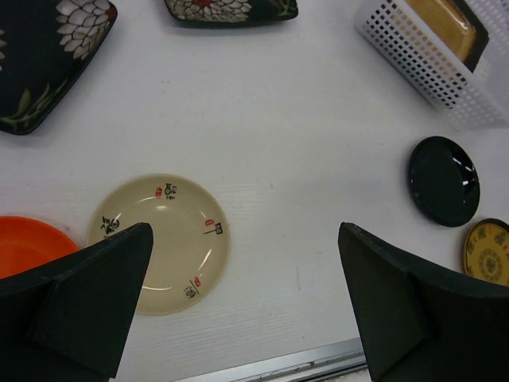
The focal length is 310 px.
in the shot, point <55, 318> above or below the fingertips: below
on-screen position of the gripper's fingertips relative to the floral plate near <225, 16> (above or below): below
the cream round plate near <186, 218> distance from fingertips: 8.8 in
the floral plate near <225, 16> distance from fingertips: 14.6 in
